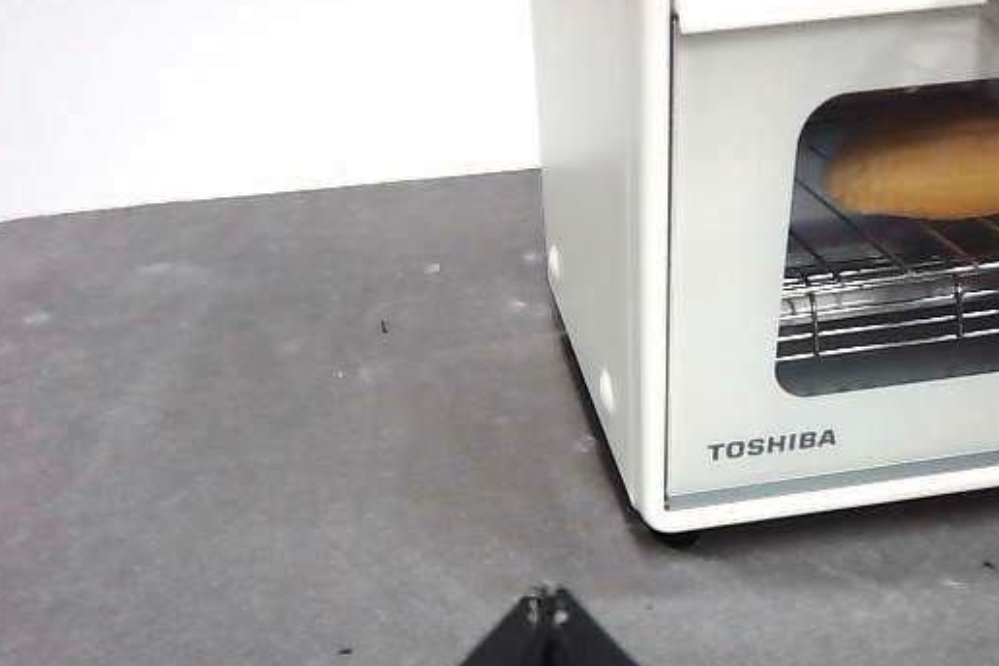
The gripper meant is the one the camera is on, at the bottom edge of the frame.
How far does the arm still need to advance before the fingertips are even with the oven seen at x=612, y=208?
1. 9.1 cm 2. 16.0 cm
2
left or right to line up w/ the oven seen at x=612, y=208?
1. right 2. left
1
in my own camera frame should I move up or down so I'm pointing straight at the oven seen at x=612, y=208
1. up 2. down
1
